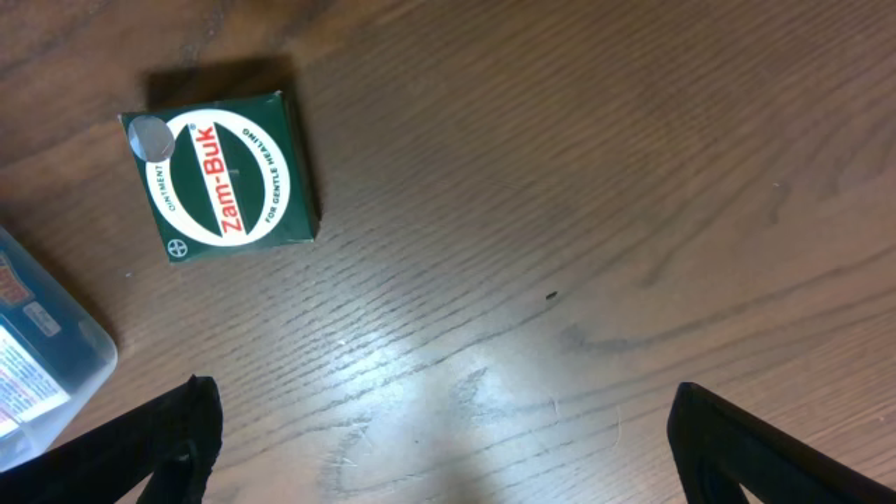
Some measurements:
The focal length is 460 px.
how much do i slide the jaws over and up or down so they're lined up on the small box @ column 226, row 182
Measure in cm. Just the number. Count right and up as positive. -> -8.7, +2.1
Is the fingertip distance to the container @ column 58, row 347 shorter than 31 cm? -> yes
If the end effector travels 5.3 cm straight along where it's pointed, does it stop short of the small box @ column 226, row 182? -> yes
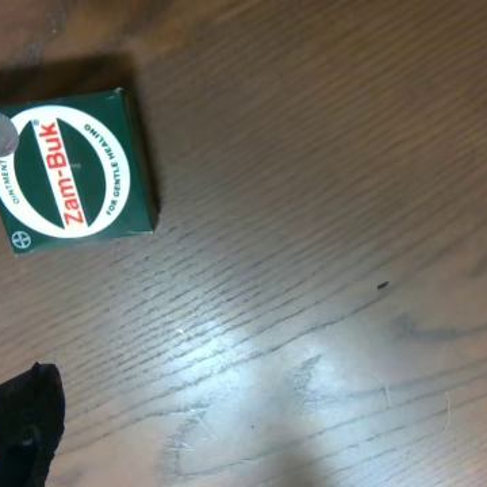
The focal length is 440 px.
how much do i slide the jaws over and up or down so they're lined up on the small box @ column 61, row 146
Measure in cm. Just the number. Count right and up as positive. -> -8.8, +3.3
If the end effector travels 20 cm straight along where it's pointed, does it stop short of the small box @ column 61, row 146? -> no
